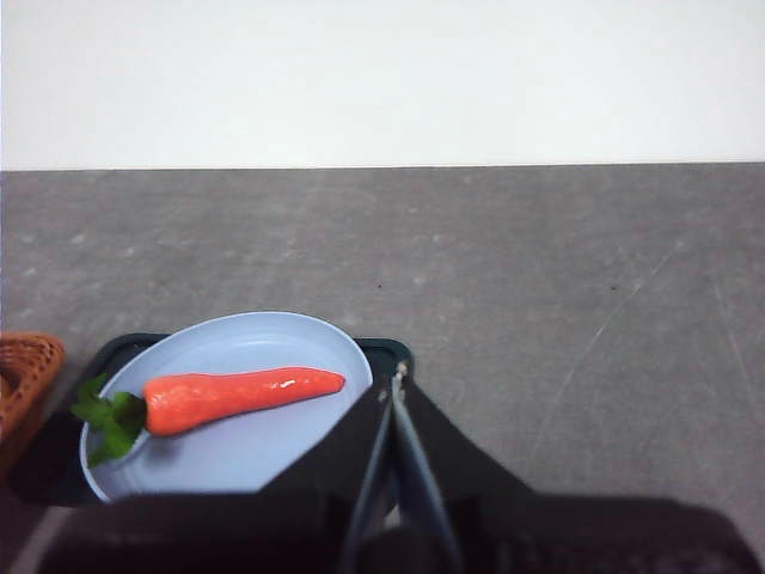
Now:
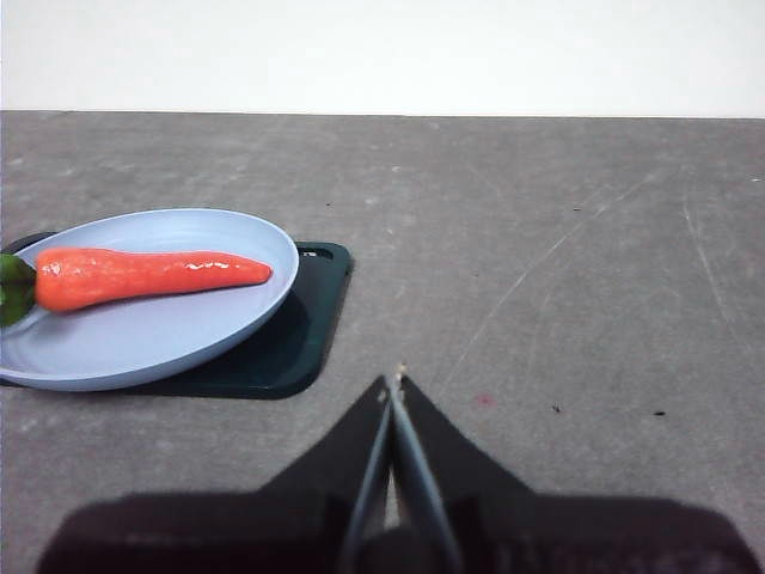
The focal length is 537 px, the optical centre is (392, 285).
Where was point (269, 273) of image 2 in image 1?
[342, 381]
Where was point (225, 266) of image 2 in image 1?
[304, 381]
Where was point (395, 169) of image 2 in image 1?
[435, 238]
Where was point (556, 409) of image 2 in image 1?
hidden
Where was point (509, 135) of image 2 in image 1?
[540, 191]
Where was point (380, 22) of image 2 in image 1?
[413, 83]
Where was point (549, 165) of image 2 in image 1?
[582, 230]
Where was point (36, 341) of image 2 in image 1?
[149, 465]
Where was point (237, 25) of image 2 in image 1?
[274, 89]
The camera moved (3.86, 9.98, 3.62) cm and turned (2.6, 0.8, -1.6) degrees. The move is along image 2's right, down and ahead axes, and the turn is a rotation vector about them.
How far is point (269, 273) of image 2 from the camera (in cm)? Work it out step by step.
Same point in image 1: (342, 381)
Lens distortion: small
Corrected for the turn = (342, 381) rotated by (-2.6, -0.8, 1.6) degrees = (331, 405)
Disparity in y = 405 - 273 = 132 px
Pixels from centre = 405 - 285 = 120 px
Depth = (focal length · move down - pixels from centre · move ahead) / disparity = (537 · 9.98 - 120 · 3.62) / 132 = (5359.26 - 434.4) / 132 = 4924.86 / 132 = 37.3 cm
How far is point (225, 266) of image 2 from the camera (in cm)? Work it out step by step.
Same point in image 1: (304, 381)
Lens distortion: small
Corrected for the turn = (304, 381) rotated by (-2.6, -0.8, 1.6) degrees = (292, 404)
Disparity in y = 404 - 266 = 138 px
Pixels from centre = 404 - 285 = 119 px
Depth = (focal length · move down - pixels from centre · move ahead) / disparity = (537 · 9.98 - 119 · 3.62) / 138 = (5359.26 - 430.78) / 138 = 4928.48 / 138 = 35.7 cm
